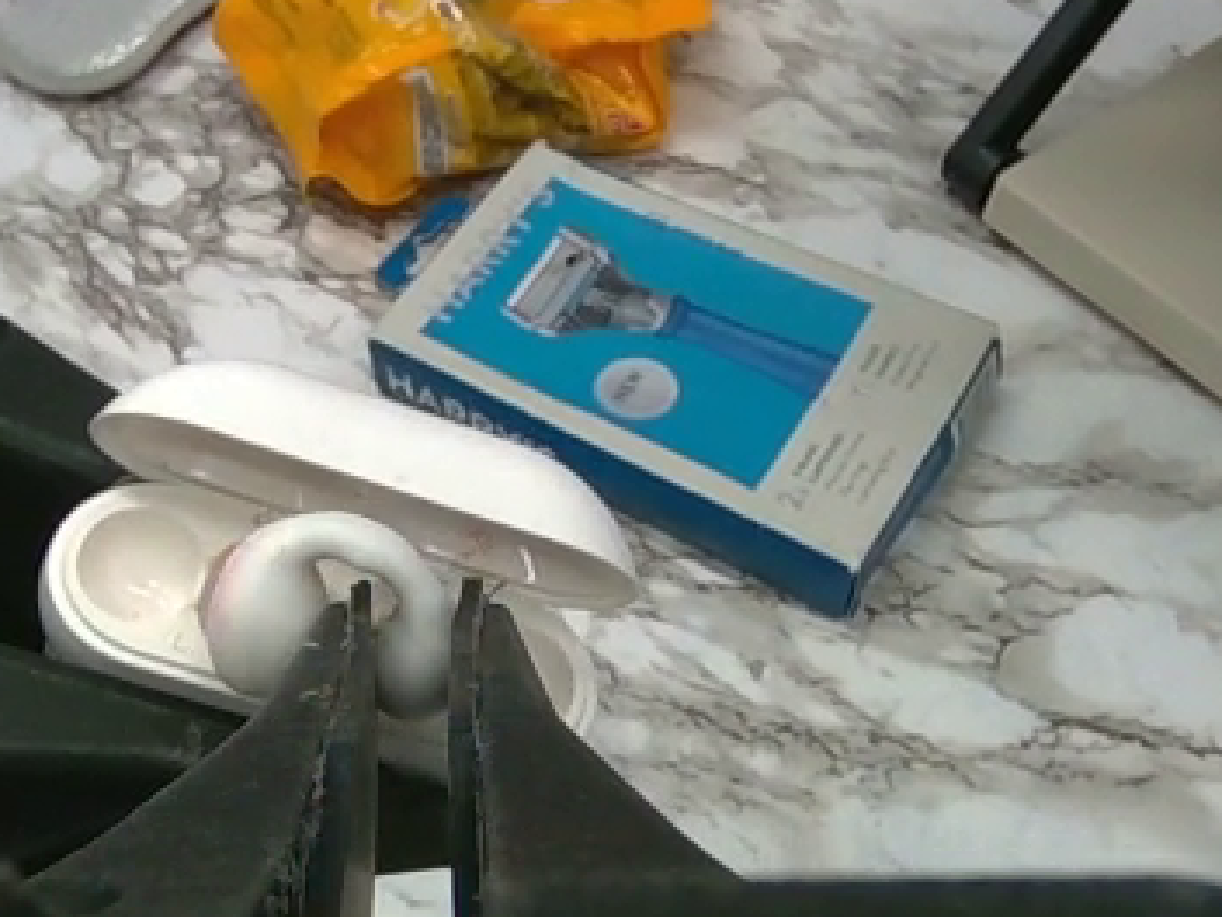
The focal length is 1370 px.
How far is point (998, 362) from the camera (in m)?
0.47
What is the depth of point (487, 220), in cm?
51.3
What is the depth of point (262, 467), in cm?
15.6
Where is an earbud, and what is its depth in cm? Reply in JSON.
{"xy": [265, 595], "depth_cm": 14.7}
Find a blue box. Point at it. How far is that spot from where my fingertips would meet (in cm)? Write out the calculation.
Where the fingertips would meet: at (422, 643), depth ≈ 14.9 cm
Blue box: at (758, 401), depth ≈ 45.8 cm
Forward = object depth - fingertip depth = 45.8 - 14.9 = 30.9 cm
Right of the fingertips ≈ 10.0 cm
Down from the fingertips ≈ -4.0 cm
Total distance = √(forward² + right² + down²) = √(30.9² + 10.0² + (-4.0)²) = 32.7 cm
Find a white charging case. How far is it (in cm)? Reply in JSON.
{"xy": [241, 446], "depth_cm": 15.3}
